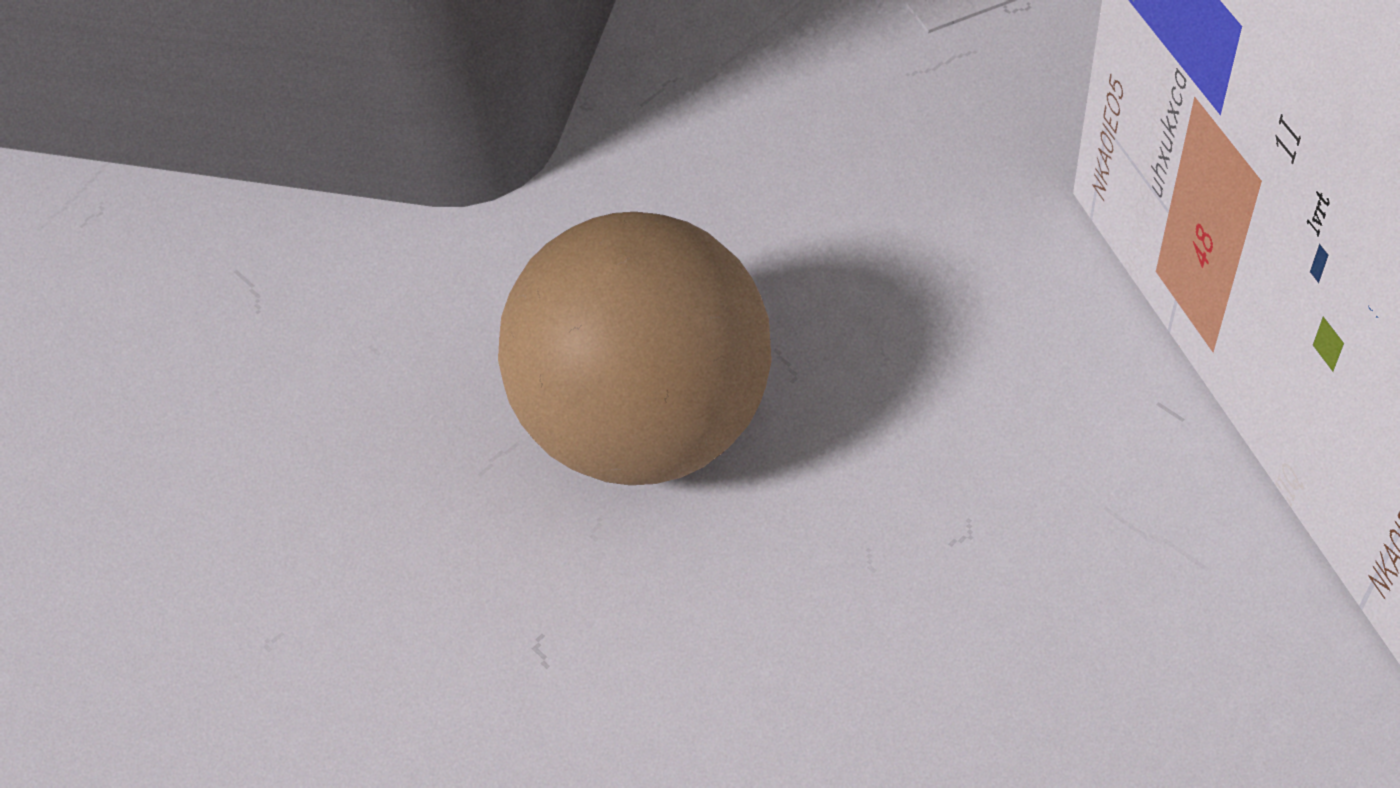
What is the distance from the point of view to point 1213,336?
0.267 m

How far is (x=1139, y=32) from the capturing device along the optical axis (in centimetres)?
25.7

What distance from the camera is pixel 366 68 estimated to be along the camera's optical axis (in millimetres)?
286

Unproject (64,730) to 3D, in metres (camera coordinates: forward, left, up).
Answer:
(0.255, 0.097, -0.051)

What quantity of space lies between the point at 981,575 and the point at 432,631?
8.6 cm

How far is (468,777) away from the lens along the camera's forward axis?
246 millimetres

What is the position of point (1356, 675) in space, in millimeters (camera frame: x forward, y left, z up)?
(244, -96, -41)

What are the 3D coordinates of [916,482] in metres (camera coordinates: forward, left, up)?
(0.269, -0.035, -0.014)

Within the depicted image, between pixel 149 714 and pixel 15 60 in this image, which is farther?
pixel 15 60

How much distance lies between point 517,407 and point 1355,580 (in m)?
0.128

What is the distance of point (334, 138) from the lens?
0.997 ft

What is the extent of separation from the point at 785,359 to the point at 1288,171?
0.091 metres

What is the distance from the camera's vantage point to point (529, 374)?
0.814ft

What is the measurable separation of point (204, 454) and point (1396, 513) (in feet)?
0.617

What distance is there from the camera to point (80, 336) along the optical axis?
0.988ft

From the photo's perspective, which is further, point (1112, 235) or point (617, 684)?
point (1112, 235)

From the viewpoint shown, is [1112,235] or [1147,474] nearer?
[1147,474]

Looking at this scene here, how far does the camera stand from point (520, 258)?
0.304 metres

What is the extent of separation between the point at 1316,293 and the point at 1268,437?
0.035m

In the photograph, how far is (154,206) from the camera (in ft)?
1.046

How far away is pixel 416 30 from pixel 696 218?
0.061 metres
